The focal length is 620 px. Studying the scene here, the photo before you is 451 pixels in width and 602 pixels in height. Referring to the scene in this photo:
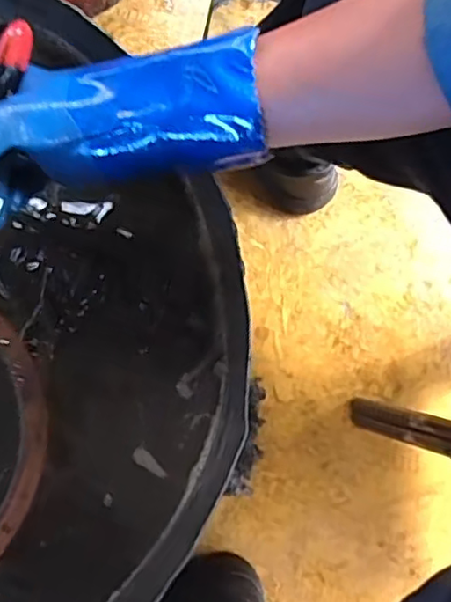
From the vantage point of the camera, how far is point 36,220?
489mm

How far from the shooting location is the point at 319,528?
2.686 feet

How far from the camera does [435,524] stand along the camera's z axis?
84.3 centimetres

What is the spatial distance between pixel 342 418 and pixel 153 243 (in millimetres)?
431

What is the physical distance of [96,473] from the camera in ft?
1.591

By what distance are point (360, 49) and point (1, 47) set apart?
20.6 cm

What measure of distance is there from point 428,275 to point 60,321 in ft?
1.727

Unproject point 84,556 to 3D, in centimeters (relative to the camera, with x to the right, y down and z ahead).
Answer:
(-10.6, 18.4, 47.8)

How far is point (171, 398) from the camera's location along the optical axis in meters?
0.496

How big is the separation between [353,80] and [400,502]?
2.047 ft

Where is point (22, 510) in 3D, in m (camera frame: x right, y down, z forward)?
(-0.120, 0.120, 0.372)

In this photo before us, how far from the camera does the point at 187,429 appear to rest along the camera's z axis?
494 mm

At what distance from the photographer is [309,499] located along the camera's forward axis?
81.7 cm

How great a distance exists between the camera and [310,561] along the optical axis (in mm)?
816

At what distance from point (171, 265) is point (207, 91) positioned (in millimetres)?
187

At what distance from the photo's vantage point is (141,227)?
0.494 m

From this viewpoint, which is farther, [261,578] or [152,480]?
[261,578]

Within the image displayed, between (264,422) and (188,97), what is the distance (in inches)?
20.26

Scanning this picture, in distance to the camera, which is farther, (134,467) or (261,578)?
(261,578)

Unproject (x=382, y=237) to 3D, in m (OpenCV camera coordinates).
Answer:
(0.197, -0.087, 0.838)

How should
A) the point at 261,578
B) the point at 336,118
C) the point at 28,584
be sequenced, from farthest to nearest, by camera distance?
the point at 261,578
the point at 28,584
the point at 336,118

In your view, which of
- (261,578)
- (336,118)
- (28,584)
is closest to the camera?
(336,118)

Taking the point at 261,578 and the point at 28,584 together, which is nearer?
the point at 28,584
